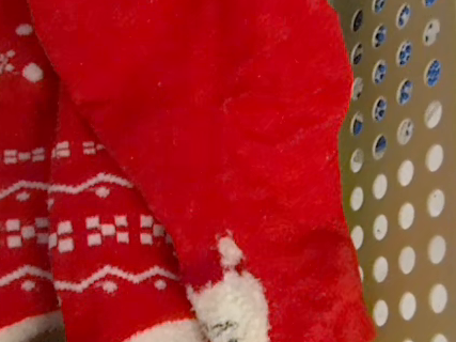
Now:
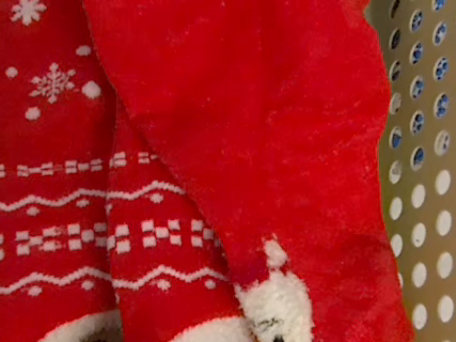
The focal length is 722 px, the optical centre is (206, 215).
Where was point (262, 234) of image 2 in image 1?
[216, 231]
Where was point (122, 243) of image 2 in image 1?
[65, 241]
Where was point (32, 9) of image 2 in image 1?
out of view
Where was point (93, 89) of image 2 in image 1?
[34, 72]
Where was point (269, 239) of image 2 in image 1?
[223, 236]
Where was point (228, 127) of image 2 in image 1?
[179, 115]
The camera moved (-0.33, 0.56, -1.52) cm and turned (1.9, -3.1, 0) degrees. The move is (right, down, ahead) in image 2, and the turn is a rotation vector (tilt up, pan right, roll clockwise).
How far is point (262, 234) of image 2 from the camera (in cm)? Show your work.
In image 1: (216, 231)
Lens distortion: small
With the camera's turn undone = (216, 231) rotated by (-1.9, 3.1, 0) degrees = (255, 255)
Shift in y = 255 - 234 = 21 px
Pixels from centre = 255 - 215 = 40 px
Depth = (focal length · move down - pixels from centre · move ahead) / shift = (722 · 0.56 - 40 · (-1.52)) / 21 = (404.32 - (-60.8)) / 21 = 465.12 / 21 = 22.1 cm
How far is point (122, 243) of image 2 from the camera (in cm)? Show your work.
In image 1: (65, 241)
Lens distortion: small
With the camera's turn undone = (65, 241) rotated by (-1.9, 3.1, 0) degrees = (105, 265)
Shift in y = 265 - 243 = 22 px
Pixels from centre = 265 - 215 = 50 px
Depth = (focal length · move down - pixels from centre · move ahead) / shift = (722 · 0.56 - 50 · (-1.52)) / 22 = (404.32 - (-76)) / 22 = 480.32 / 22 = 21.8 cm
